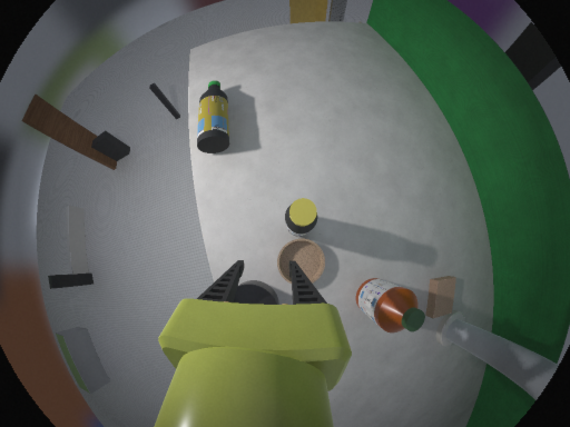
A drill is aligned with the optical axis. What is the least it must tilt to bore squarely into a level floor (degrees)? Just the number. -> 9
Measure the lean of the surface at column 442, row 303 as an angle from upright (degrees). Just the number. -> 90
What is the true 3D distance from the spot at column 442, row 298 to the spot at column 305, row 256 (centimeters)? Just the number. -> 31.3
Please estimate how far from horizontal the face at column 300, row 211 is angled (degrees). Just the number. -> 0
